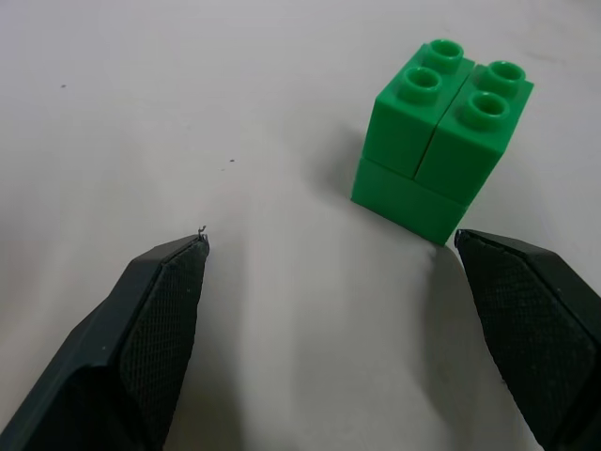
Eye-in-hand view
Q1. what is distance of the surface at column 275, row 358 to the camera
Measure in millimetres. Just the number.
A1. 90

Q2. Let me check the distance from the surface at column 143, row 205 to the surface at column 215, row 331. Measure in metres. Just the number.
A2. 0.049

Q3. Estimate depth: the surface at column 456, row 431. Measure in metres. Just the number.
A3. 0.081

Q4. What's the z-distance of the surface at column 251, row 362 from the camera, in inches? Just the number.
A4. 3.5

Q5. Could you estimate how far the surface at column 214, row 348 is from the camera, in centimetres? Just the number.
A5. 9.1

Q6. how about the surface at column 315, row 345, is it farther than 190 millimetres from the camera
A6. No

